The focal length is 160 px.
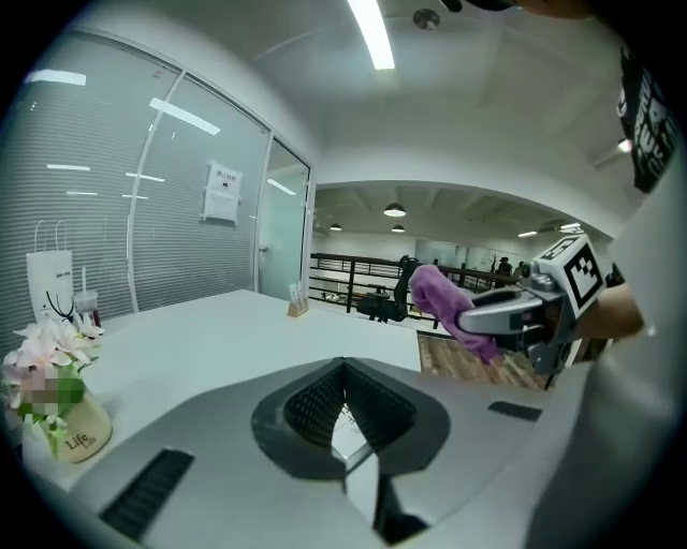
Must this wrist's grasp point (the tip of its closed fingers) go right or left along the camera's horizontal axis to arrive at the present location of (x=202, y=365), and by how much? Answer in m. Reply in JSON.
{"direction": "left", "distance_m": 0.342}

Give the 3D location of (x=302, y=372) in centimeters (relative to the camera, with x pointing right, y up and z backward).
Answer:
(-2.3, -5.4, -8.1)

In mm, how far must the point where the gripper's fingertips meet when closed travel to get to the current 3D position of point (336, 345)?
387

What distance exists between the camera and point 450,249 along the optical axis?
4216 millimetres

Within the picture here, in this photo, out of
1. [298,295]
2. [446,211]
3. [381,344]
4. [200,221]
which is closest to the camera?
[381,344]

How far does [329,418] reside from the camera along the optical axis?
0.244ft

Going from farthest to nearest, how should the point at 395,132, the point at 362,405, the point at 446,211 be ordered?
the point at 446,211 > the point at 395,132 > the point at 362,405

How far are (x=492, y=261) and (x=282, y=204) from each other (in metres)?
5.67

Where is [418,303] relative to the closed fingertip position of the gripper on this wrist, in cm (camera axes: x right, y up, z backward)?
(9.1, 1.6, -9.0)

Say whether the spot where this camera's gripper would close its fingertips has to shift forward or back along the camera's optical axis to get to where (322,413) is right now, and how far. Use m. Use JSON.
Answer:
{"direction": "back", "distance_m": 0.040}

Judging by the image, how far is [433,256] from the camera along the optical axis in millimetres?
4410

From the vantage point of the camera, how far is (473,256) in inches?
160.79

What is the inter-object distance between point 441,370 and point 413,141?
3086 millimetres

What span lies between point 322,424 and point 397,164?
2.77m

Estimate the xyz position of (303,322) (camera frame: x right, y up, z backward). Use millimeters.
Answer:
(-154, -181, -607)

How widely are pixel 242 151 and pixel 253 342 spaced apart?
178.2 cm

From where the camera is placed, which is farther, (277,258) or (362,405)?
(277,258)

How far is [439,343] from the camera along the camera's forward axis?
1905 mm

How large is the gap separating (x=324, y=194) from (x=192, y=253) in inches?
162.18

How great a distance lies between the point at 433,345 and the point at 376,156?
2.88 m

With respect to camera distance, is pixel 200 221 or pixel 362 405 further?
pixel 200 221

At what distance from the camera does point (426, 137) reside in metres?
1.85

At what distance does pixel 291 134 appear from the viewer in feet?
5.73

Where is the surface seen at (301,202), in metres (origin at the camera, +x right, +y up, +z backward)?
(-0.673, 1.194, -2.435)

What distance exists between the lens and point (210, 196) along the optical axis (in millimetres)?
1059

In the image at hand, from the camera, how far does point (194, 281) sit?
3.463 ft
